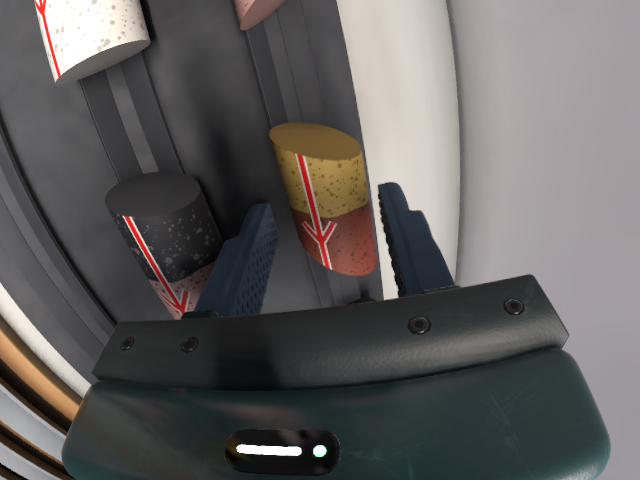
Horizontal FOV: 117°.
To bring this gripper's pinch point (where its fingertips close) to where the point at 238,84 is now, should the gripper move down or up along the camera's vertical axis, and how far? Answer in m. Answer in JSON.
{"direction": "up", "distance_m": 0.062}

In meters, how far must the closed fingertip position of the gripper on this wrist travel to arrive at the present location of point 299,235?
0.02

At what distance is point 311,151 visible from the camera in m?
0.14

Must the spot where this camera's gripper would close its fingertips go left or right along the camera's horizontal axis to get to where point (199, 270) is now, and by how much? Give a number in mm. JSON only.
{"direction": "left", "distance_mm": 55}

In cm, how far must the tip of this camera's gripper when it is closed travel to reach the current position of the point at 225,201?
5.5

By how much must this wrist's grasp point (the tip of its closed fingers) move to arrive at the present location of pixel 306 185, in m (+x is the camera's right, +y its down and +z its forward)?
(-0.009, -0.010, -0.013)

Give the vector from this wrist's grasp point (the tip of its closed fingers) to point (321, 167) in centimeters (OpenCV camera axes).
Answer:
(-0.2, -1.7, -1.9)

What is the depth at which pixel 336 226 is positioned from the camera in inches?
5.91

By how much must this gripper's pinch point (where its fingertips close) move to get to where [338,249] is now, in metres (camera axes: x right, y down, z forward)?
(0.006, 0.019, 0.006)

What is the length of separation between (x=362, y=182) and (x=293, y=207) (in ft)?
0.12

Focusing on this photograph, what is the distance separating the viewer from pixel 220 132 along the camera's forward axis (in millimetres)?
145

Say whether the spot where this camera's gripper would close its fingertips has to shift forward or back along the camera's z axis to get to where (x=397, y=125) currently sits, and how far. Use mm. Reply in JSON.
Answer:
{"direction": "forward", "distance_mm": 42}

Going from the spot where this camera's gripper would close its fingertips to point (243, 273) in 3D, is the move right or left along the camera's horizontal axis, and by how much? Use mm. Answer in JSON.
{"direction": "left", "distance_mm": 30}

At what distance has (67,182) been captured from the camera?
0.387 ft

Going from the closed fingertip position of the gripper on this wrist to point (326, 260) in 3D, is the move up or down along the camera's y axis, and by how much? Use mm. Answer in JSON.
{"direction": "down", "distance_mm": 25}

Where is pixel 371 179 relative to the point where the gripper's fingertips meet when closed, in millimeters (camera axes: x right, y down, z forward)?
(31, -26, 52)

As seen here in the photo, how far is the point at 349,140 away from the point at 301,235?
55mm

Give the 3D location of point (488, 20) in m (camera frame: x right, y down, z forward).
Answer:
(0.110, -0.143, 0.149)

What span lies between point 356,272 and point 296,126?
8.4cm

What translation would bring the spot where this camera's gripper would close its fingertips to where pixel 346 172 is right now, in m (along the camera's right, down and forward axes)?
(0.009, -0.016, -0.014)
